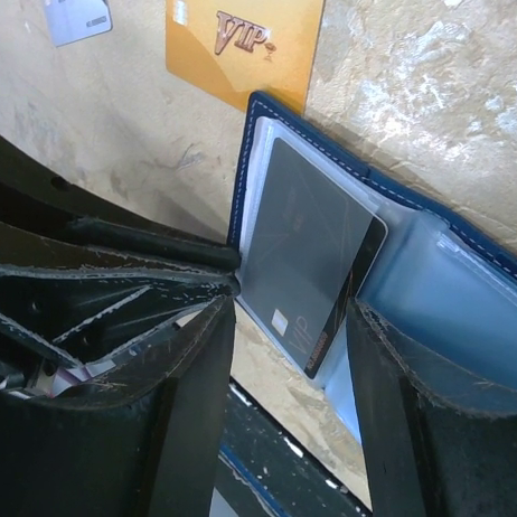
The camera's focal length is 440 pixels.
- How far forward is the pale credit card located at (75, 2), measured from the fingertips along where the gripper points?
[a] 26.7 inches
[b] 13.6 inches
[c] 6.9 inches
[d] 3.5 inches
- c
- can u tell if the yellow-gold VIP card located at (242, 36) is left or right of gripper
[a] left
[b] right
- a
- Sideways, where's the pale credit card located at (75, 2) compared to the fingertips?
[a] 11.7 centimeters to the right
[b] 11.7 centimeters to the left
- b
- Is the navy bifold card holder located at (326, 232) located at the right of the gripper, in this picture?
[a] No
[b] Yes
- b
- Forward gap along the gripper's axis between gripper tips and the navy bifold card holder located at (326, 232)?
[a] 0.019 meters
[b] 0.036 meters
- a
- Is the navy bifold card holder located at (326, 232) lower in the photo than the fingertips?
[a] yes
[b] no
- b
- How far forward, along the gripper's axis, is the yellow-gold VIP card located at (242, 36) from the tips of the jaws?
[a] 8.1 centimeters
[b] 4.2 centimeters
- a
